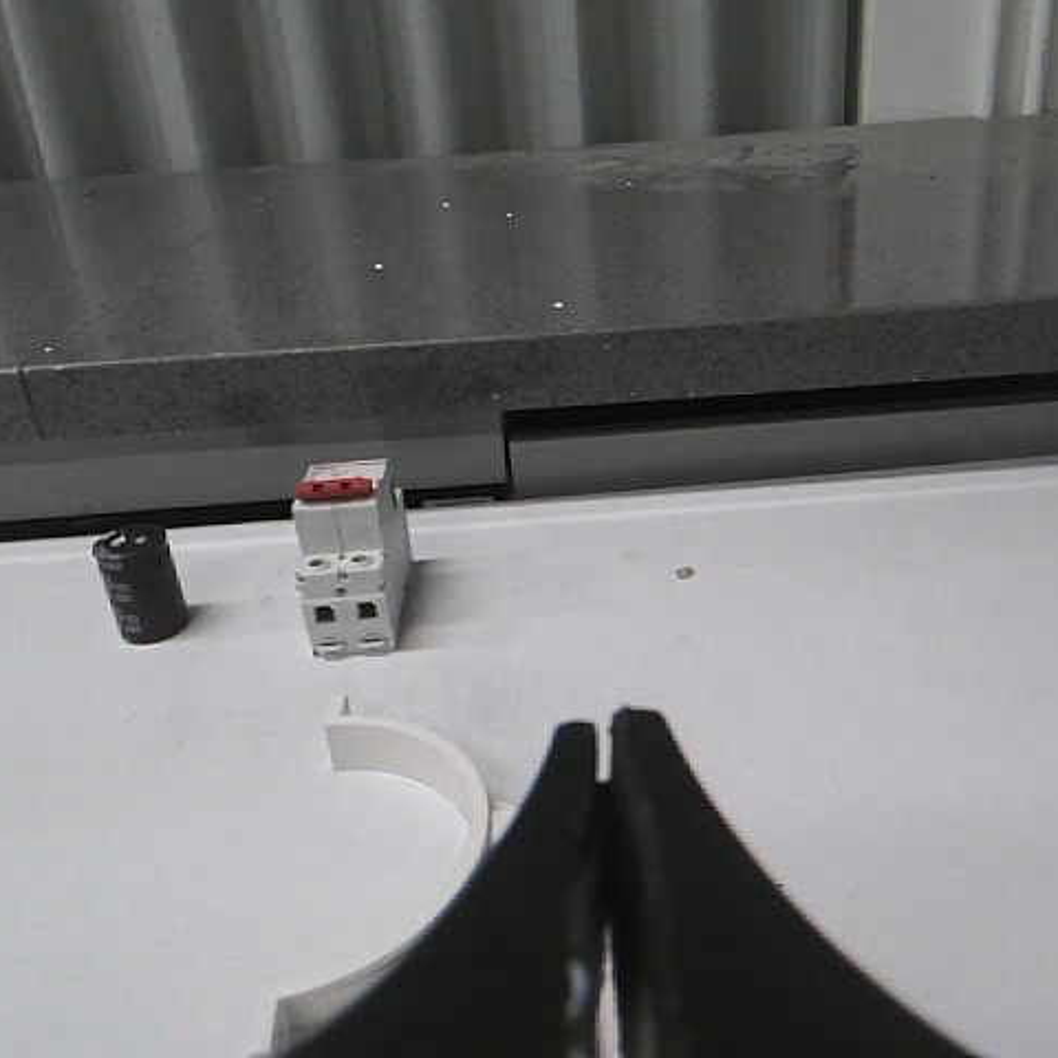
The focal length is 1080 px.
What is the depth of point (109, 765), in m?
0.42
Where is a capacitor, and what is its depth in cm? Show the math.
Pixel: (135, 556)
Edges: (124, 528), (161, 640)
Size in the image = sqrt((161 - 124)**2 + (640 - 528)**2) = 118 px
Real size ~ 5.3 cm
Depth = focal length * real size / size in the image = 1080 * 5.3 / 118 = 48.5 cm
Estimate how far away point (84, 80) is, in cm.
102.6
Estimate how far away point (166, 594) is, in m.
0.49
